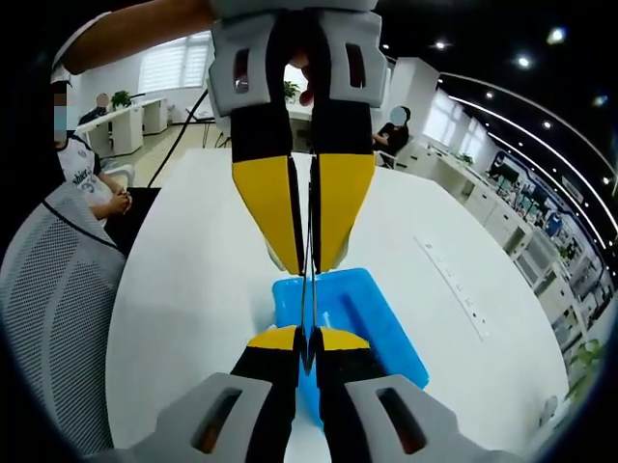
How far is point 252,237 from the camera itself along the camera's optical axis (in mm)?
320

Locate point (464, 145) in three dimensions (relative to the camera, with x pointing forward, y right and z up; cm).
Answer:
(421.6, 442.6, 262.0)

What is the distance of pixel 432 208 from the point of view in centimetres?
61.8

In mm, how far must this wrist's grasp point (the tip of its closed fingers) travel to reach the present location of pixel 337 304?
141

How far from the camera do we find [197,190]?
38.3 cm

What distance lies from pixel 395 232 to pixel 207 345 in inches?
16.39

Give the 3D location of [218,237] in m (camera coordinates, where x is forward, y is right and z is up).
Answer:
(0.301, -0.147, -0.003)

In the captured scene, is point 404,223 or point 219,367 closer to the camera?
point 219,367

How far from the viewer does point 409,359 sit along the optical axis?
0.560 feet

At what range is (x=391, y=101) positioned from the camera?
322.2 cm

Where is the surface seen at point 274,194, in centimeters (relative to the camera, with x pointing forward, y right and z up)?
(6.9, -1.3, 1.4)

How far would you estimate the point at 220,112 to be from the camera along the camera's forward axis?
63mm

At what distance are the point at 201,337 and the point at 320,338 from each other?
0.547 feet

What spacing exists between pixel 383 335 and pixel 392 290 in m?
0.10

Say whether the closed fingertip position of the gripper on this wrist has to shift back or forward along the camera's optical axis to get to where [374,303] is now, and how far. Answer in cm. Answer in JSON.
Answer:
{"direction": "forward", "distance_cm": 10.9}

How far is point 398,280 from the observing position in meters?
0.32

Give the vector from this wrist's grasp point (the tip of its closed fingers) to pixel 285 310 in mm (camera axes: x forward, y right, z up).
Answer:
(68, -30, -12)

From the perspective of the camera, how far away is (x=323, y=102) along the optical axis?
0.211ft

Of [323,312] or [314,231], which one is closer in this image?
[314,231]

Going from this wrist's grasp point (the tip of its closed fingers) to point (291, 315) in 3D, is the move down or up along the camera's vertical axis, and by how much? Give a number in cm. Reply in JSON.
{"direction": "down", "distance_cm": 2.0}

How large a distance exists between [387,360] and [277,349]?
7.39 inches

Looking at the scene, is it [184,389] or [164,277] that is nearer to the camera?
[184,389]

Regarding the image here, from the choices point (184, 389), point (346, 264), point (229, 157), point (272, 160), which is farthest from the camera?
point (229, 157)

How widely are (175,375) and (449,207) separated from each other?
0.94 m

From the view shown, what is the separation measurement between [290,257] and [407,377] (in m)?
0.21

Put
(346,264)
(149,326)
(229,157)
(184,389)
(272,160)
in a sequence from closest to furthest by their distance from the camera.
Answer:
(272,160), (184,389), (149,326), (346,264), (229,157)

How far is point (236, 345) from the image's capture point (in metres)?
0.19
